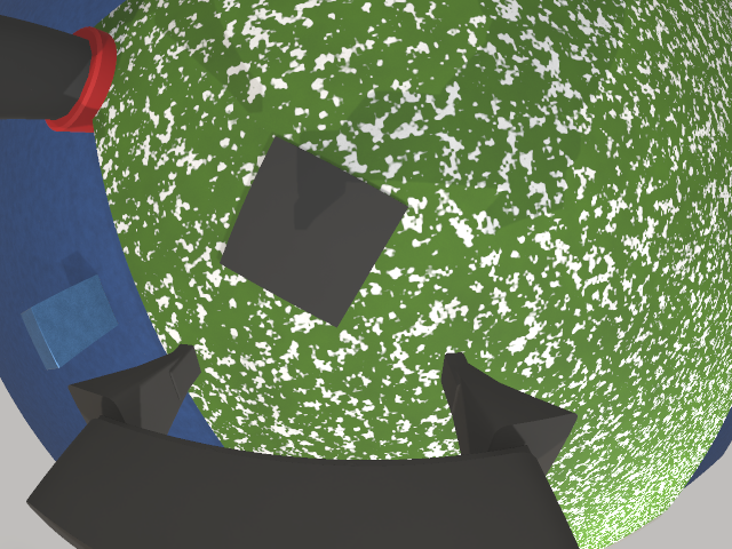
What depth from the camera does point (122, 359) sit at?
128.2 cm

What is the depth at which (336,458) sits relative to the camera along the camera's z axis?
24.0 cm

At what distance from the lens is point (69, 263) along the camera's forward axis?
1126 mm

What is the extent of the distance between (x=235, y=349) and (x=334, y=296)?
0.088 meters

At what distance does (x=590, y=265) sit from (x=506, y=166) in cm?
9.7

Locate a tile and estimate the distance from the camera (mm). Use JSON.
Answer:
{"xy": [310, 231], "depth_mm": 179}

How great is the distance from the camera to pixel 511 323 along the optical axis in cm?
19.6

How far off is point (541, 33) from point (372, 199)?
0.162 meters

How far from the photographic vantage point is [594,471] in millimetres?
257

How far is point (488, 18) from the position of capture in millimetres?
136

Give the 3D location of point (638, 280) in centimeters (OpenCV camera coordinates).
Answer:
(22.0, 0.5, 18.3)

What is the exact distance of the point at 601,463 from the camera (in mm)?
252

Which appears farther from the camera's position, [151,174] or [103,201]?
[103,201]

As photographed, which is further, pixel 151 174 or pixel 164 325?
pixel 164 325

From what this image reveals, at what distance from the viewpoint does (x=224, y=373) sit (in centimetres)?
21.6

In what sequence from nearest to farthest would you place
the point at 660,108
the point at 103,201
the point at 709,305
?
the point at 660,108
the point at 709,305
the point at 103,201

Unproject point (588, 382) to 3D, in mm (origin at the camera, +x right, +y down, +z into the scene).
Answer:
(194, 94, 212)

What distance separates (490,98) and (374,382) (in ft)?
0.661
